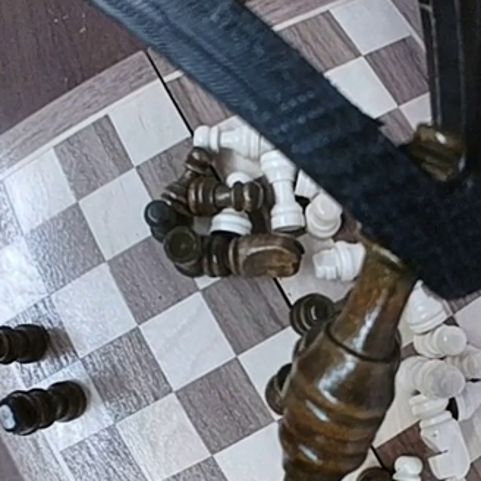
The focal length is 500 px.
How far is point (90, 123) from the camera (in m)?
0.212
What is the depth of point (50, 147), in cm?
21.0
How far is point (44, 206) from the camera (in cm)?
20.5
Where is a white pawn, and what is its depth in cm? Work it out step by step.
Location: (342, 261)
Edge pixels: (338, 242), (338, 279)
Apparent span = 279 - 242 = 37 px
Physical span ≈ 1.4 cm
Depth = focal length · physical span / apparent span = 500 · 1.4 / 37 = 18.9 cm
